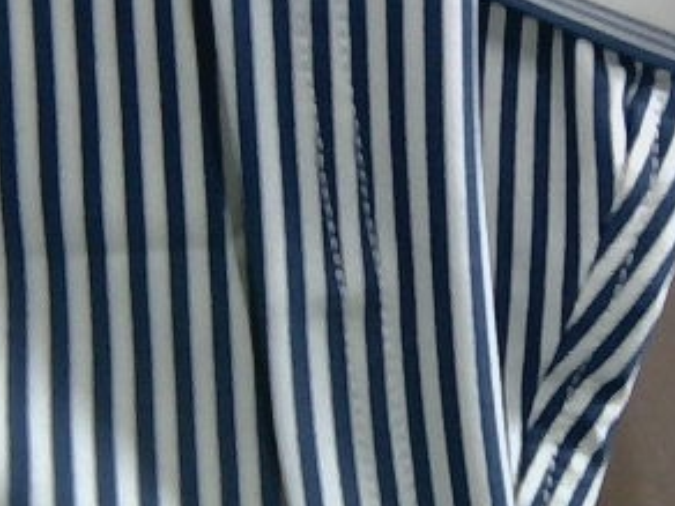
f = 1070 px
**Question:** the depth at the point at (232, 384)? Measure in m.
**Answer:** 0.177

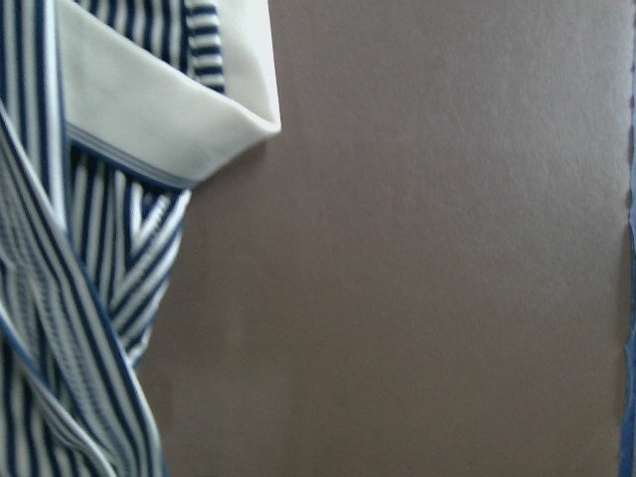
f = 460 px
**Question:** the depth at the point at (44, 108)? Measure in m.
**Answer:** 0.152

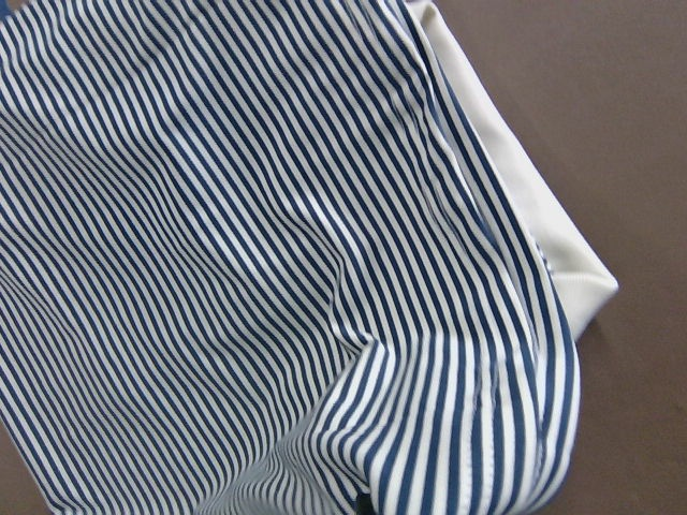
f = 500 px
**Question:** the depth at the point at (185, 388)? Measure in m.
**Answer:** 0.282

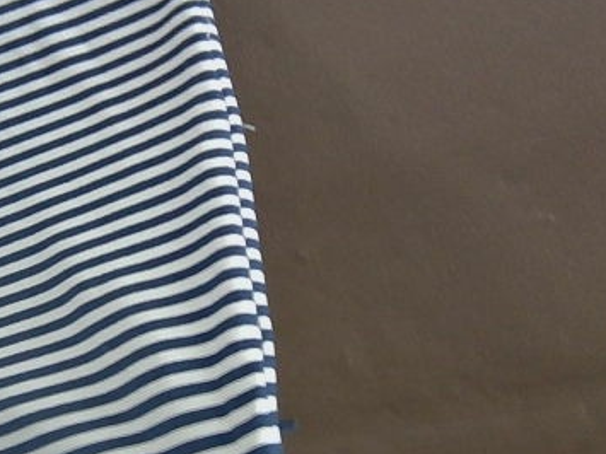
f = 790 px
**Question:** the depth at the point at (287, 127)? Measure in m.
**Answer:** 0.250

